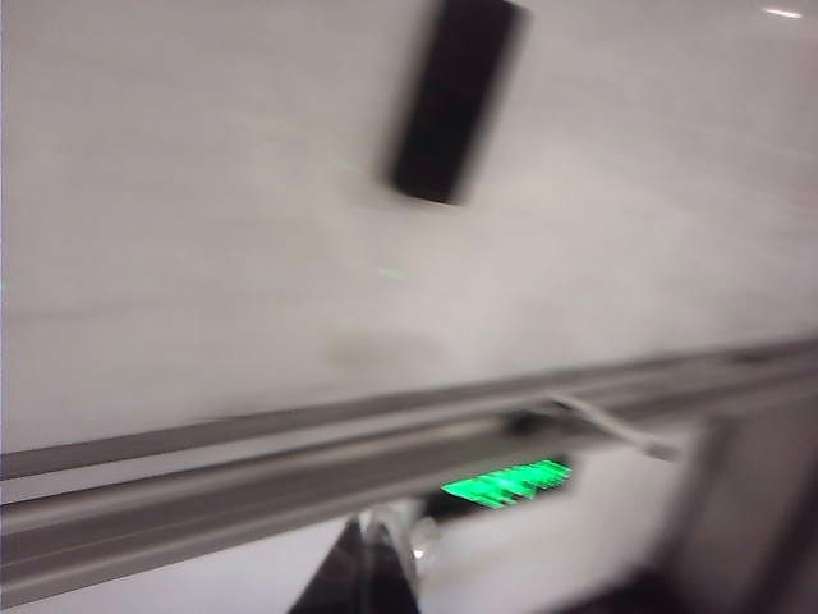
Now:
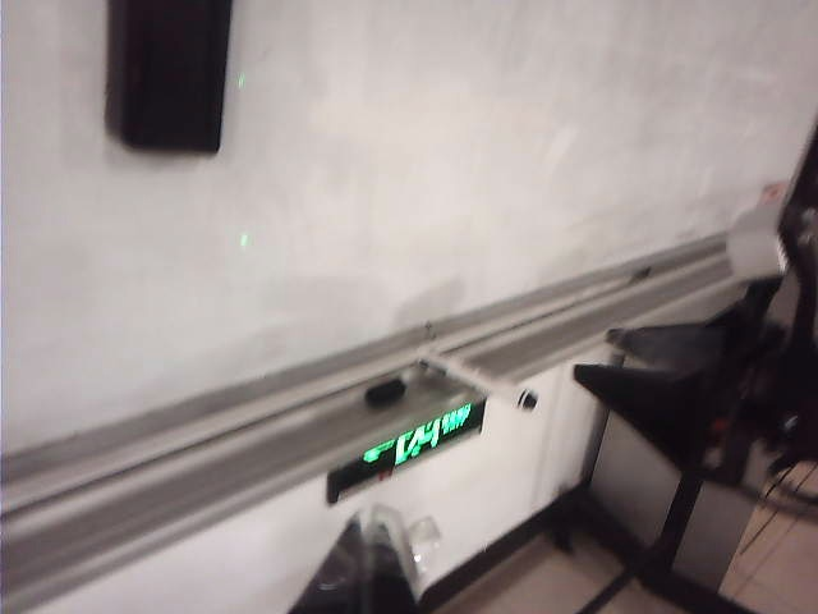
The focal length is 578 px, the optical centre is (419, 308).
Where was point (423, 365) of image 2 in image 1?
[556, 402]
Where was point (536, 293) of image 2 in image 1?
[662, 354]
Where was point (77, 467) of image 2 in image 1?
[286, 434]
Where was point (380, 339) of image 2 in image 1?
[523, 372]
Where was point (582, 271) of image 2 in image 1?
[707, 340]
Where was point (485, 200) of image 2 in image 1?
[635, 260]
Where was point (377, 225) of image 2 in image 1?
[544, 270]
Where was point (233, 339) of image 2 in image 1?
[415, 349]
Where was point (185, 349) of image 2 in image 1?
[380, 351]
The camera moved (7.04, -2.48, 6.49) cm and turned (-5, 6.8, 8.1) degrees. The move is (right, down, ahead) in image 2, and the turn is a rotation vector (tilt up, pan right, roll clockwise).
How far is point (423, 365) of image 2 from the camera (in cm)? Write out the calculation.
Same point in image 1: (556, 402)
Lens distortion: small
Corrected for the turn = (556, 402) rotated by (5, -6.8, -8.1) degrees = (492, 335)
Disparity in x = 492 − 423 = 69 px
Pixels from centre = 492 − 419 = 73 px
Depth = (focal length × move right − pixels from centre × move ahead) ÷ disparity = (578 × 7.04 − 73 × 6.49) ÷ 69 = (4069.12 − 473.77) ÷ 69 = 3595.35 ÷ 69 = 52.1 cm
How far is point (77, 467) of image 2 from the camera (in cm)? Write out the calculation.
Same point in image 1: (286, 434)
Lens distortion: small
Corrected for the turn = (286, 434) rotated by (5, -6.8, -8.1) degrees = (231, 408)
Disparity in x = 231 − 77 = 154 px
Pixels from centre = 231 − 419 = -188 px
Depth = (focal length × move right − pixels from centre × move ahead) ÷ disparity = (578 × 7.04 − (-188) × 6.49) ÷ 154 = (4069.12 − (-1220.12)) ÷ 154 = 5289.24 ÷ 154 = 34.3 cm
